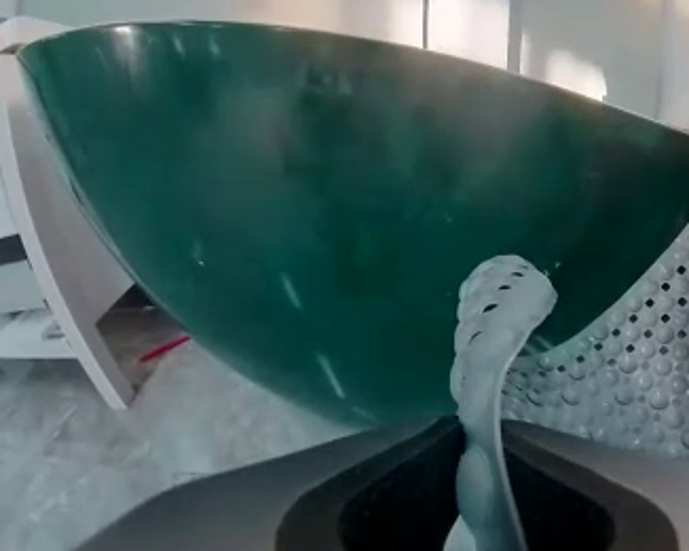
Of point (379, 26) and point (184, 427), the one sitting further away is point (379, 26).
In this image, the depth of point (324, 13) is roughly 833 mm.
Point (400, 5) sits 795 mm from the camera.
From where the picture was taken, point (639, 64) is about 725 mm away.
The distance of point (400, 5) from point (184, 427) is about 1145 mm.
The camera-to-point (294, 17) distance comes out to 848 mm.
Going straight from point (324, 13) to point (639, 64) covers 1172 mm.
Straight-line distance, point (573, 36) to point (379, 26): 679 mm.
